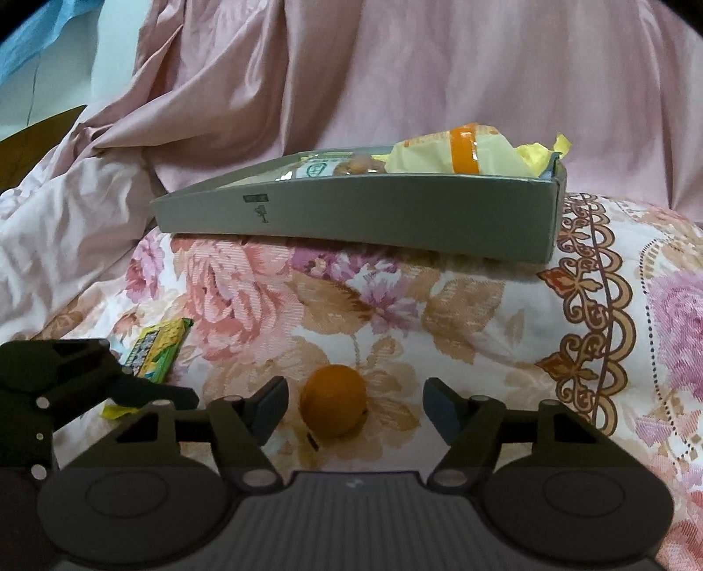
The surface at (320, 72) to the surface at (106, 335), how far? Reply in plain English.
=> Around 45.2cm.
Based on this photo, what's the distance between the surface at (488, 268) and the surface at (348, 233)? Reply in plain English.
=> Somewhere around 7.3cm.
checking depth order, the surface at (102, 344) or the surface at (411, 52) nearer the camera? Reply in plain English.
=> Going with the surface at (102, 344).
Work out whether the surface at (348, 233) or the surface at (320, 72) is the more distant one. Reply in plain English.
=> The surface at (320, 72) is the more distant one.
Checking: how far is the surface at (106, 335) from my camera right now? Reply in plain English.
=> That's 27.0cm.
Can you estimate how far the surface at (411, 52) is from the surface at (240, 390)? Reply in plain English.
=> Estimated: 47.3cm.
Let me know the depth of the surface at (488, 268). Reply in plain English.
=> Its depth is about 14.9cm.
